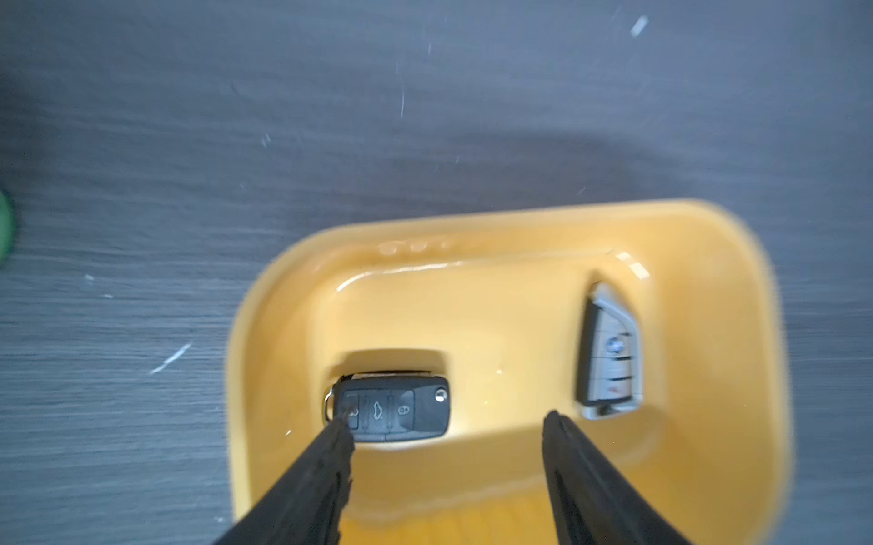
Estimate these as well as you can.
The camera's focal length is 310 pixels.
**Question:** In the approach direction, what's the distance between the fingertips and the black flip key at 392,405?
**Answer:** roughly 0.05m

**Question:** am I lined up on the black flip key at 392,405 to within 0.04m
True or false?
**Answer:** false

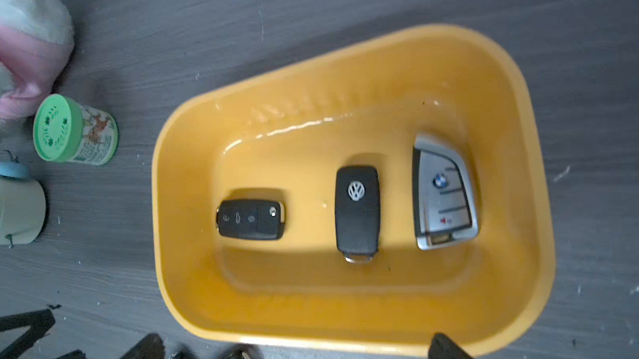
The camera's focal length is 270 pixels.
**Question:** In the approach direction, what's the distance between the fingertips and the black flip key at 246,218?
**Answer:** roughly 0.14m

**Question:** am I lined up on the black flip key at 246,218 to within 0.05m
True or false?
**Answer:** false

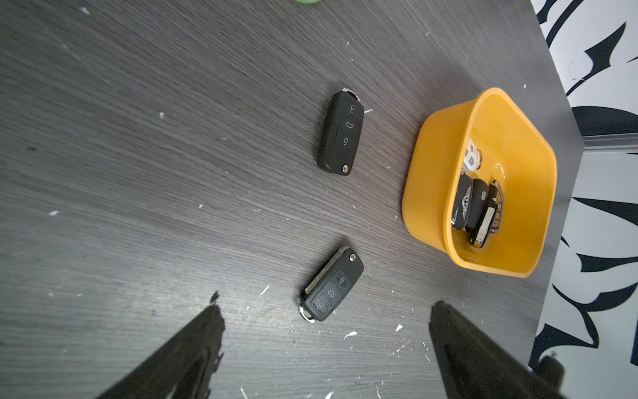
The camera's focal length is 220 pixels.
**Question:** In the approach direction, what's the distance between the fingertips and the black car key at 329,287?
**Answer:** roughly 0.08m

